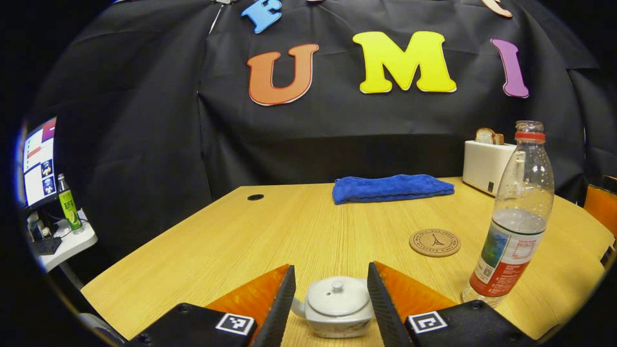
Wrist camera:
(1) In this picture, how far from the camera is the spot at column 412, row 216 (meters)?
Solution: 0.376 meters
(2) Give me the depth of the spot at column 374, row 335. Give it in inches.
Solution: 4.8 inches
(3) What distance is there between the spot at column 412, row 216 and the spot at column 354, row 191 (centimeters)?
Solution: 18.0 centimeters
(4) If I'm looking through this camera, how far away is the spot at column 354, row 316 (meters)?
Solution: 0.103 meters
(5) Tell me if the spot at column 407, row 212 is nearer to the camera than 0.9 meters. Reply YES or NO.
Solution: YES
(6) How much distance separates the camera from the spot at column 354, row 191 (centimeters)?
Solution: 52.1 centimeters
